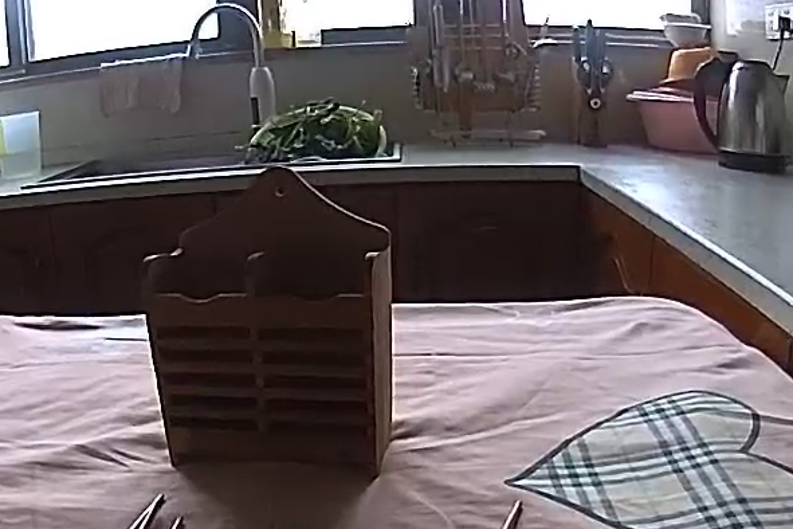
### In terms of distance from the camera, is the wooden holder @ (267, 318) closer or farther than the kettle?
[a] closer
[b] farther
a

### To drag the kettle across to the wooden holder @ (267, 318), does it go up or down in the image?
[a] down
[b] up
a

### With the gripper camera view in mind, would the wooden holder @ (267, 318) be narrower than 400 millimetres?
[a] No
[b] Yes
b

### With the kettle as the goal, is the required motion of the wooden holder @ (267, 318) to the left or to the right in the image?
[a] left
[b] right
b

